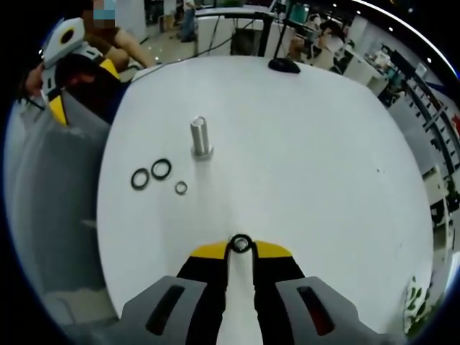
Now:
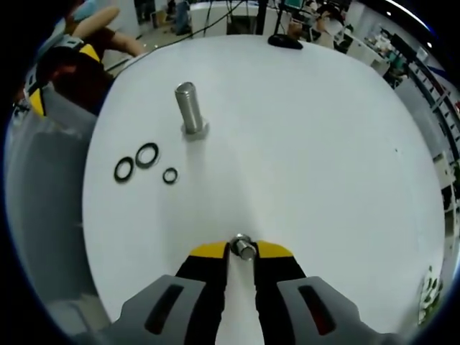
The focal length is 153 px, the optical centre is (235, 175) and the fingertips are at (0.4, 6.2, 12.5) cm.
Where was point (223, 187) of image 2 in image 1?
[223, 200]
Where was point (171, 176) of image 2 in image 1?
[182, 188]
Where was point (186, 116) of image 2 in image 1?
[197, 142]
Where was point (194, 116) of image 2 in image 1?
[203, 143]
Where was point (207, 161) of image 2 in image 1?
[212, 178]
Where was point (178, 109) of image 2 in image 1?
[191, 136]
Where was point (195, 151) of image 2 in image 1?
[202, 170]
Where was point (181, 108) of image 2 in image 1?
[193, 136]
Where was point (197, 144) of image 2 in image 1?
[204, 164]
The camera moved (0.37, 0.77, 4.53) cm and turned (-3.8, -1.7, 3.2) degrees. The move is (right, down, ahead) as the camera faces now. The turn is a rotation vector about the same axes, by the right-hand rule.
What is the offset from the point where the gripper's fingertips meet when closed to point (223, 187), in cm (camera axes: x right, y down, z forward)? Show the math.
Same point in image 1: (223, 200)
Lens distortion: small
With the camera's turn undone = (223, 200) rotated by (3.8, 1.7, -3.2) degrees = (229, 190)
Shift in x = 229 - 223 = 6 px, too small to triangulate
Depth ≈ 15.1 cm
Right of the camera = (x - centre x) · depth / focal length = (223 - 235) · 15.1 / 153 = -1.2 cm
Down from the camera = (y - centre y) · depth / focal length = (187 - 175) · 15.1 / 153 = 1.2 cm
Offset = (right, down, depth) - fingertips = (-1.2, 1.2, 15.1) - (0.4, 6.2, 12.5) = (-1.6, -5.0, 2.6) cm
Between the fingers? no
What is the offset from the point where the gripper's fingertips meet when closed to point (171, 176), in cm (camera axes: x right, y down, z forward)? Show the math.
Same point in image 1: (182, 188)
Lens distortion: small
With the camera's turn undone = (182, 188) rotated by (3.8, 1.7, -3.2) degrees = (188, 181)
Shift in x = 188 - 171 = 17 px
Pixels from centre = 188 - 235 = -47 px
Depth = (focal length · move right - pixels from centre · move ahead) / shift = (153 · 0.37 - (-47) · 4.53) / 17 = (56.61 - (-212.91)) / 17 = 269.52 / 17 = 15.9 cm
Right of the camera ≈ -7.2 cm
Down from the camera ≈ 0.1 cm
Offset = (right, down, depth) - fingertips = (-7.2, 0.1, 15.9) - (0.4, 6.2, 12.5) = (-7.6, -6.1, 3.4) cm
Between the fingers? no
